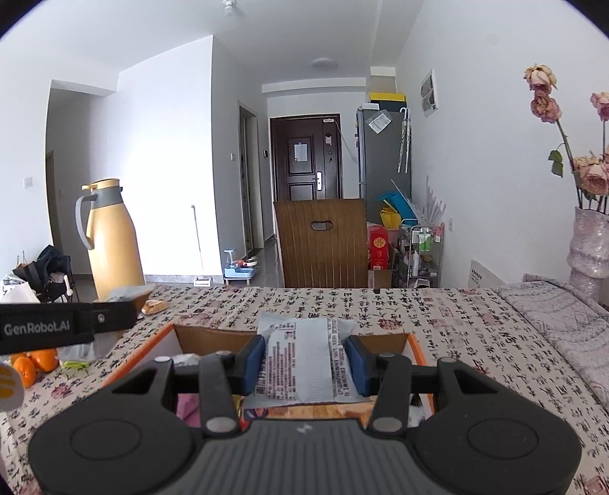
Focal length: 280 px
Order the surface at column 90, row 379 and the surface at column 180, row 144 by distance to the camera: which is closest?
The surface at column 90, row 379
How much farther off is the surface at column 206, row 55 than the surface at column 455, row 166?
0.58 meters
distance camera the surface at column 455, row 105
1.36 meters
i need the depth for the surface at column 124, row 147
2.51 meters
